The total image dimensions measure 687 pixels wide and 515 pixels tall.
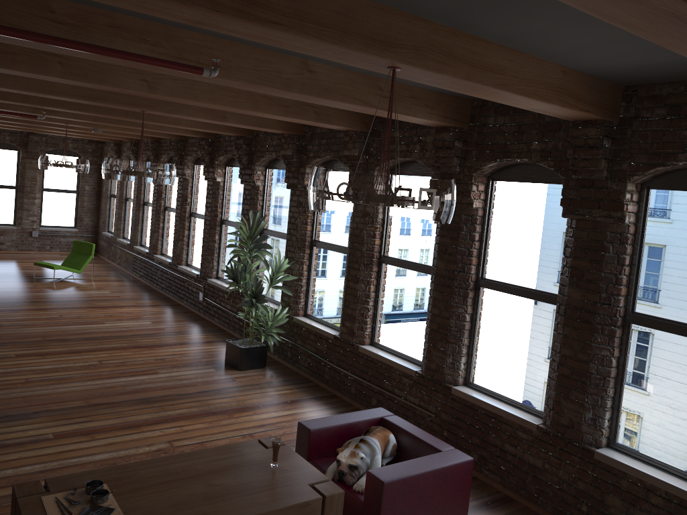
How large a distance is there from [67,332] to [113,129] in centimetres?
389

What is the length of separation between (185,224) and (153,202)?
1772mm

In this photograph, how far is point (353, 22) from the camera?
291 centimetres

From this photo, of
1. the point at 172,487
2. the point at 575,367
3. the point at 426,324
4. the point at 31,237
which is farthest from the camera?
the point at 31,237

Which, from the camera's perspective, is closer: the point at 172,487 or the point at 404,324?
the point at 172,487

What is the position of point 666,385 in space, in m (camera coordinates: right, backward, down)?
(2.29, -4.21, 1.11)

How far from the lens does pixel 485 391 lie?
18.1 feet

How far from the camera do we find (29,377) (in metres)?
6.71

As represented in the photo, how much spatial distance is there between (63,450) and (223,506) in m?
2.38

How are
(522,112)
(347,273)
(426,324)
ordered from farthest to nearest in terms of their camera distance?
(347,273) > (426,324) > (522,112)

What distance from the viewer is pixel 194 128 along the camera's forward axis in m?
8.55

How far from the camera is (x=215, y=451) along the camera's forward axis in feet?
13.5

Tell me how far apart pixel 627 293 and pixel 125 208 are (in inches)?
520

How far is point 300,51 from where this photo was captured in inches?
120

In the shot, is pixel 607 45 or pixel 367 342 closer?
pixel 607 45

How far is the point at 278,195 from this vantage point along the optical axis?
8.87 meters

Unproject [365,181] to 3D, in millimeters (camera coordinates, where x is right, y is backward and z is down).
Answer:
(106, -2890, -237)

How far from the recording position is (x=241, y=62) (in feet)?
13.6

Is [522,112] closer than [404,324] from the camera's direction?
Yes

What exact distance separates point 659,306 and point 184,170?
9.05 meters

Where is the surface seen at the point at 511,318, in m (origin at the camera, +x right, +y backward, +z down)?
(1.50, -5.32, 0.79)

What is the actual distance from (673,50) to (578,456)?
3.31 meters

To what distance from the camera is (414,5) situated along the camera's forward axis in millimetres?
2976
